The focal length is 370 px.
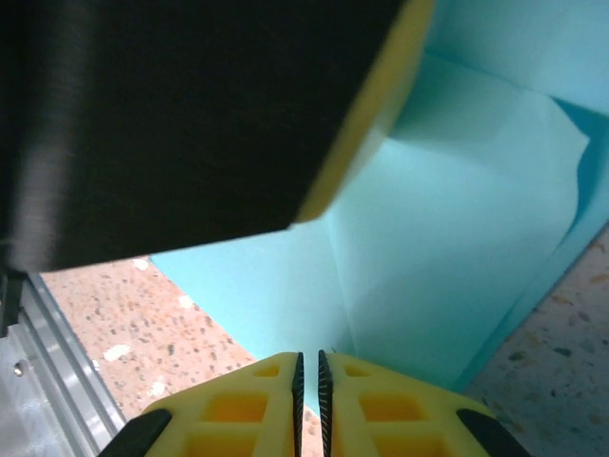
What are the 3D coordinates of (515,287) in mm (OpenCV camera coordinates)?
(42, 11, 75)

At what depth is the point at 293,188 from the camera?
0.171 feet

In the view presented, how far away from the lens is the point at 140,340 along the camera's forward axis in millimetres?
166

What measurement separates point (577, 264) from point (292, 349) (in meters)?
0.08

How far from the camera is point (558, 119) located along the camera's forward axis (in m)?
0.07

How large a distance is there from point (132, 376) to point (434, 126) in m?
0.17

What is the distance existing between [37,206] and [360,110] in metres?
0.04

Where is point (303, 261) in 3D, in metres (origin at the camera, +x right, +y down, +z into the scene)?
(-0.001, 0.008, 0.106)

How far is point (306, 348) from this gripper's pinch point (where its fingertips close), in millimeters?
16

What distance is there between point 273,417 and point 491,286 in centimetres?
5.1

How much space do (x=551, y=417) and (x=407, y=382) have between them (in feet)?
0.10

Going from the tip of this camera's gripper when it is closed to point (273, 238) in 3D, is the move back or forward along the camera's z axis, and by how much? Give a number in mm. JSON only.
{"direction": "forward", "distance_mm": 19}

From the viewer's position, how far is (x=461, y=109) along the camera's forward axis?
3.04 inches

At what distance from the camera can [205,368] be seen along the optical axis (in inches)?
5.49

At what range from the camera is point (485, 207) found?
7.6 centimetres

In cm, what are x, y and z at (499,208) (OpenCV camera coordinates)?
(3.9, -0.5, 7.5)

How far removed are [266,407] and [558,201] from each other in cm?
6.5

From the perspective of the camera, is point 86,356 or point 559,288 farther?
point 86,356

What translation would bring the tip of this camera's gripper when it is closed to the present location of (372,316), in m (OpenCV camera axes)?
(0.015, -0.013, 0.001)

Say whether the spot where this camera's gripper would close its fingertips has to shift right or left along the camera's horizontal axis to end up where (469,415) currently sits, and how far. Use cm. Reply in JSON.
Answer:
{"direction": "right", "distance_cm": 2.5}

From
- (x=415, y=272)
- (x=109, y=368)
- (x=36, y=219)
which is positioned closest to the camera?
(x=36, y=219)

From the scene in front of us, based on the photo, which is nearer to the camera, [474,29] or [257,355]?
[474,29]

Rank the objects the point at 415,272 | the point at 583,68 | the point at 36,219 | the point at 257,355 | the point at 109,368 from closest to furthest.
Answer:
the point at 36,219, the point at 583,68, the point at 415,272, the point at 257,355, the point at 109,368

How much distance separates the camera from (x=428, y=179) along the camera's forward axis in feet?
0.27

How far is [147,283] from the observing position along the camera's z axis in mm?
157

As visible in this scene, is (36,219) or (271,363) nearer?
(36,219)

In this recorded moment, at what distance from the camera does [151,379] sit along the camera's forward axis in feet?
0.54
